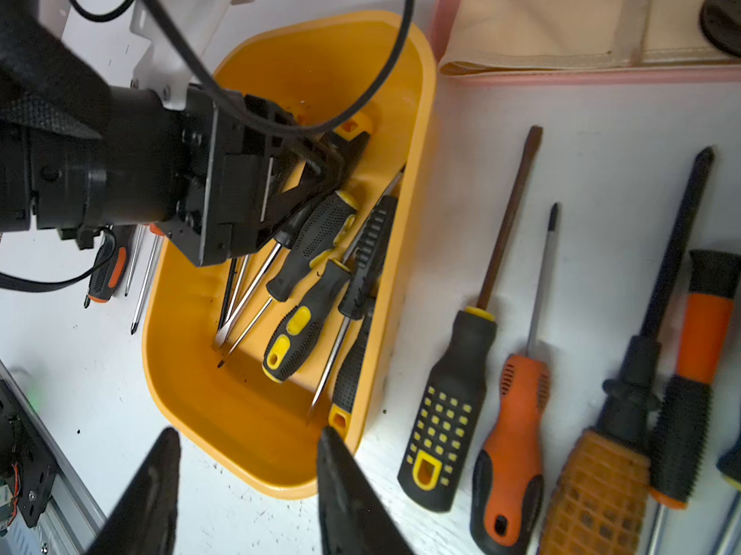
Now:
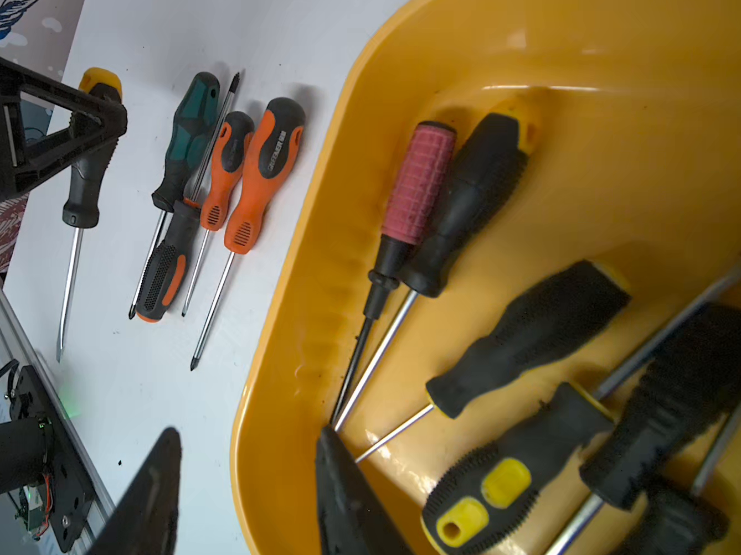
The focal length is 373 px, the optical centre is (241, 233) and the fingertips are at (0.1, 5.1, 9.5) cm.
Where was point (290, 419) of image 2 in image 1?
[188, 328]
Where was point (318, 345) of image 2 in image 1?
[209, 278]
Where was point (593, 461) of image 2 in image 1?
[343, 298]
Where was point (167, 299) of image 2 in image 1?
[112, 282]
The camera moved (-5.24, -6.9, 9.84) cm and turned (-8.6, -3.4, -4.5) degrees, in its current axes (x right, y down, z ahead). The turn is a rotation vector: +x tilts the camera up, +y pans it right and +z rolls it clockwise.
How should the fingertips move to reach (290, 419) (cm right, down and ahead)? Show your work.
In image 1: (188, 328)
Lens distortion: small
Corrected for the turn = (188, 328) rotated by (8.6, 3.4, 4.5) degrees = (207, 266)
Parallax in y = 266 - 419 = -153 px
Pixels from centre = 266 - 233 = 33 px
Depth = (focal length × move down - pixels from centre × move ahead) / parallax = (373 × (-6.9) - 33 × 9.84) / (-153) = (-2573.7 - 324.72) / (-153) = -2898.42 / (-153) = 18.9 cm
Right of the camera ≈ 2.5 cm
Down from the camera ≈ 8.9 cm
From the fingertips = (right, down, depth) - fingertips = (2.5, 8.9, 18.9) - (0.1, 5.1, 9.5) = (2.4, 3.8, 9.4) cm
Would closing now pinch that exact spot? no
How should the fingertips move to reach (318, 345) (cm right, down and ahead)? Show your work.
In image 1: (209, 278)
Lens distortion: small
Corrected for the turn = (209, 278) rotated by (8.6, 3.4, 4.5) degrees = (230, 220)
Parallax in y = 220 - 345 = -125 px
Pixels from centre = 220 - 233 = -13 px
Depth = (focal length × move down - pixels from centre × move ahead) / parallax = (373 × (-6.9) - (-13) × 9.84) / (-125) = (-2573.7 - (-127.92)) / (-125) = -2445.78 / (-125) = 19.6 cm
Right of the camera ≈ 4.1 cm
Down from the camera ≈ 5.5 cm
From the fingertips = (right, down, depth) - fingertips = (4.1, 5.5, 19.6) - (0.1, 5.1, 9.5) = (4.0, 0.4, 10.1) cm
Would closing now pinch that exact spot? no
